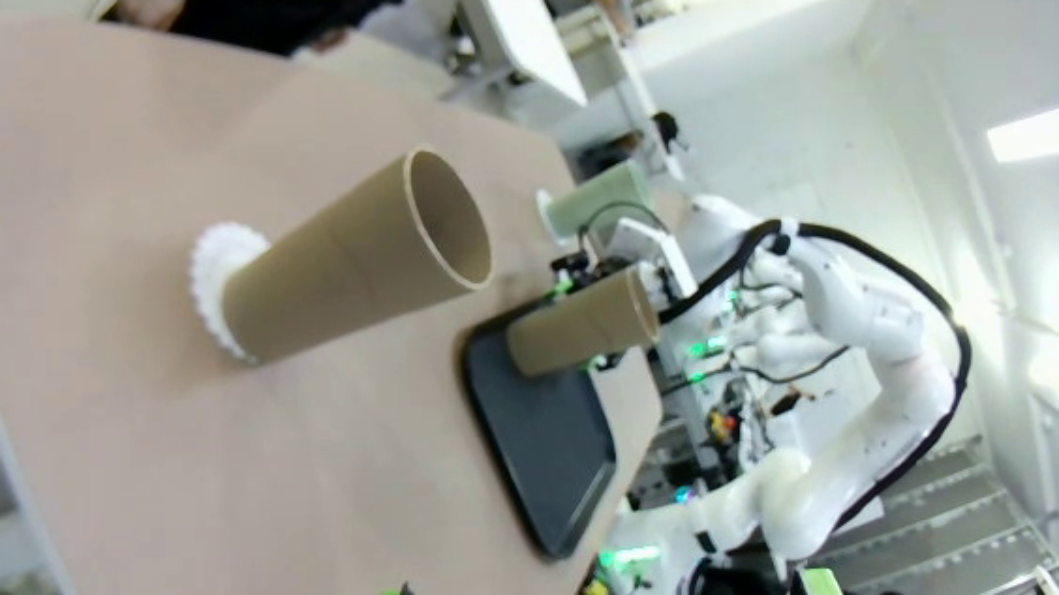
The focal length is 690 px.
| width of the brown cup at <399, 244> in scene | 3 in |
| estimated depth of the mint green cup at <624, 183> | 40 in |
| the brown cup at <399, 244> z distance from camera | 13 in |
